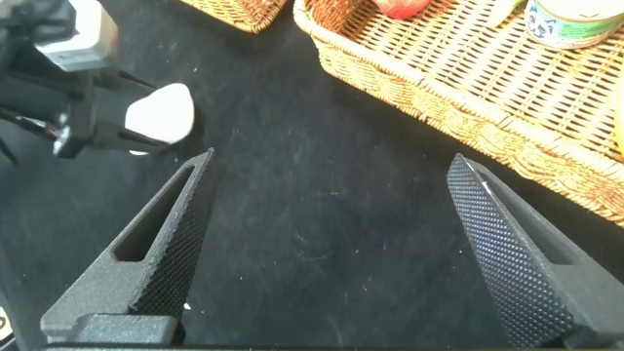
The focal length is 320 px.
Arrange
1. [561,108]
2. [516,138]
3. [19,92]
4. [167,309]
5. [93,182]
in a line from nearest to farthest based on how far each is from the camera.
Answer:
[167,309], [516,138], [561,108], [19,92], [93,182]

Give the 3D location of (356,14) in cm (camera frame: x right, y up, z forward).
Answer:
(4.6, 16.3, 31.1)

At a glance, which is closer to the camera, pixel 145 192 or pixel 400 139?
pixel 400 139

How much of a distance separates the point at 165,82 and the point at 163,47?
0.057m

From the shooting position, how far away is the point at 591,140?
21.8 centimetres

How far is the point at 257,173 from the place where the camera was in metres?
0.313

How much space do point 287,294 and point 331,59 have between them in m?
0.213

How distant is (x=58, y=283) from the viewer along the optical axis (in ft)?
1.244

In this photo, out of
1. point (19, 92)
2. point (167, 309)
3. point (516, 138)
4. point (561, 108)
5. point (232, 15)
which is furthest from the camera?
point (232, 15)

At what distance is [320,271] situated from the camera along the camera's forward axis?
0.265 metres

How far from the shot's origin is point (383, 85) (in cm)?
25.5

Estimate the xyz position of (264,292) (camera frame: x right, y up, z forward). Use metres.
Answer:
(-0.039, -0.100, 0.278)

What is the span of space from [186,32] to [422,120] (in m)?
0.321

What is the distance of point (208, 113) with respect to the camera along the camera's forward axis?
356 mm

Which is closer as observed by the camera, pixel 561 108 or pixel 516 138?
pixel 516 138

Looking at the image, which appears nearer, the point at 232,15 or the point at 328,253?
the point at 328,253

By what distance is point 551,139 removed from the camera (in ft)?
0.555

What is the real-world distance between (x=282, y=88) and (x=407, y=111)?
0.429 ft

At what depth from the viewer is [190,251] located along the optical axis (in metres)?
0.098

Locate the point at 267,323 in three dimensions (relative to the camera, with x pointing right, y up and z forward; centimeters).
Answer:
(-3.6, -12.4, 27.1)

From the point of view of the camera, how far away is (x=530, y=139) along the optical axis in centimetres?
17.6

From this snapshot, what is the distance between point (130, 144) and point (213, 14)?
19.0cm

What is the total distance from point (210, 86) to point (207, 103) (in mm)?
23
